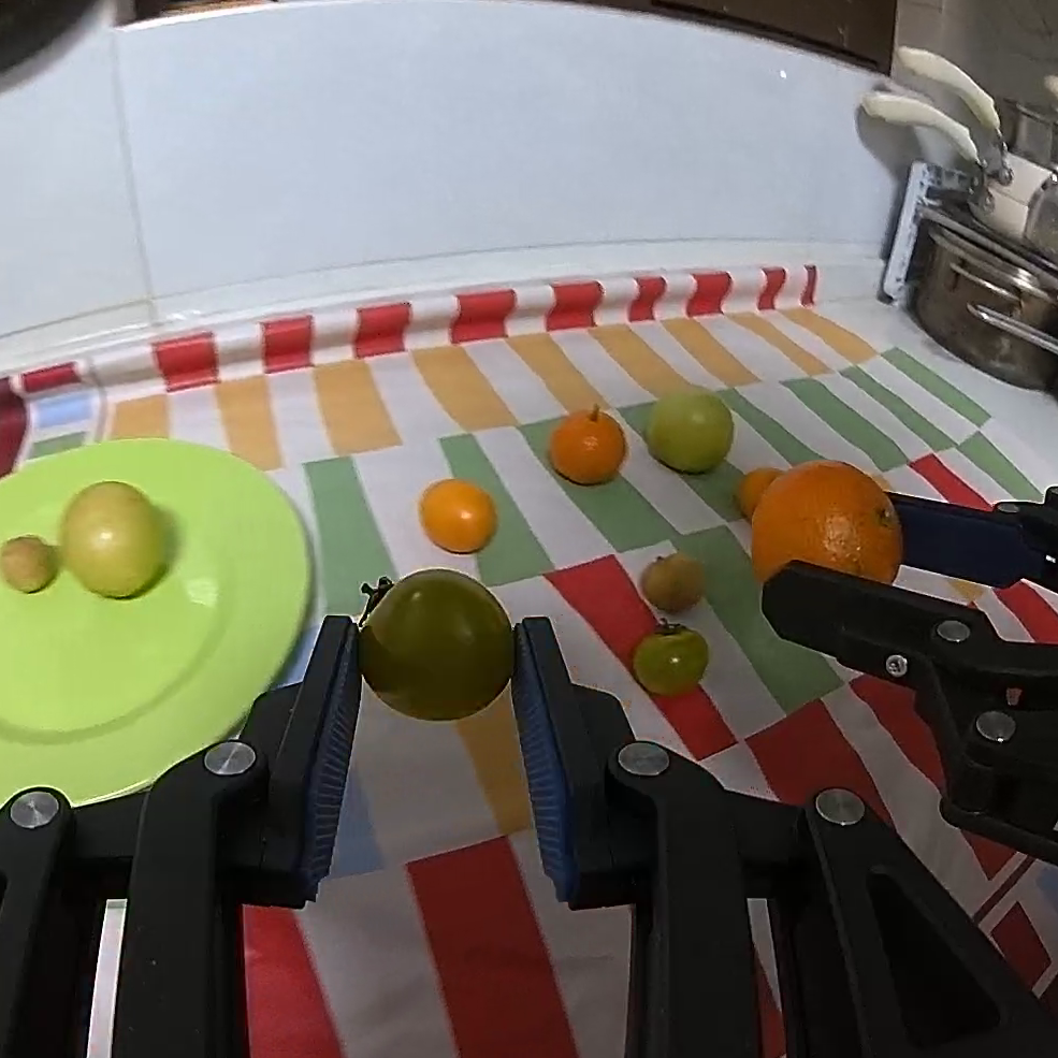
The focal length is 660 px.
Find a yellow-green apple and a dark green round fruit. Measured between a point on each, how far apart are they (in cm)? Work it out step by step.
Yellow-green apple: at (115, 541), depth ~ 25.4 cm
Dark green round fruit: at (437, 647), depth ~ 11.0 cm
Difference across the image ~ 13.5 cm
Depth difference = 25.4 - 11.0 = 14.4 cm
Straight-line distance = sqrt(difference across the image**2 + depth difference**2) = sqrt(13.5**2 + 14.4**2) = 19.7 cm
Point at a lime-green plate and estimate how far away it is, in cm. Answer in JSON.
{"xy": [13, 706], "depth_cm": 22.1}
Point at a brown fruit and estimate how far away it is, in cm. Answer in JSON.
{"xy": [674, 582], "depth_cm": 26.4}
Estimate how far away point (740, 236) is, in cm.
52.2
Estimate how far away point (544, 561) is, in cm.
30.1
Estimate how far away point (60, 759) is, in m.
0.20
